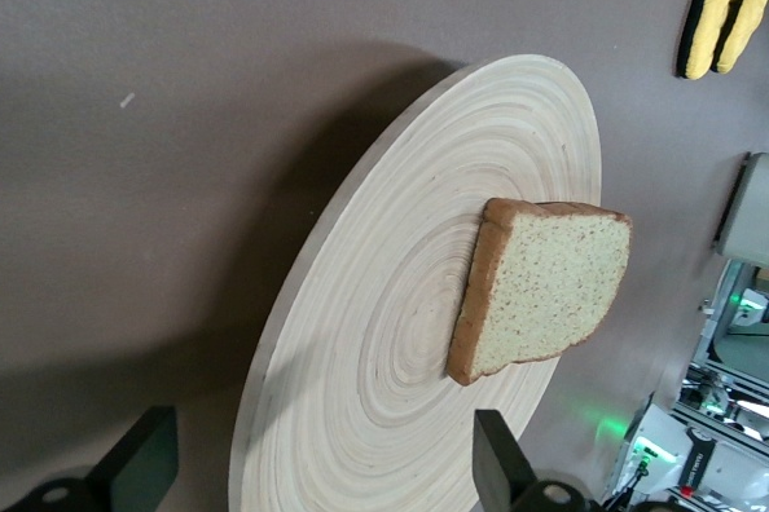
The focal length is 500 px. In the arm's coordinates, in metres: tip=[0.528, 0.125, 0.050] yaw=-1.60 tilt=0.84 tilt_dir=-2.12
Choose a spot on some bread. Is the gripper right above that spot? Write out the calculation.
Bread: at (549, 261)
Going straight down, the gripper lands at: (284, 382)
Offset right in the picture ~ 0.193 m
Offset up in the picture ~ -0.028 m, after correcting for the viewing angle (in raw pixels, the point is above the landing spot)
Picture right, in the arm's axes = (cos(yaw), sin(yaw)) = (cos(-1.60), sin(-1.60)) = (-0.029, -1.000)
Picture up, in the arm's axes = (-sin(yaw), cos(yaw)) = (1.000, -0.029)
Move = offset right * picture right + offset up * picture up = 0.193 * (-0.029, -1.000) + (-0.028) * (1.000, -0.029) = (-0.034, -0.192) m
Target = tip + move = (0.528, 0.125) + (-0.034, -0.192) = (0.494, -0.067) m
Length of the move = sqrt((-0.034)**2 + (-0.192)**2) = 0.195 m
Lined up (within 0.02 m)? 0.195 >= 0.02, so no
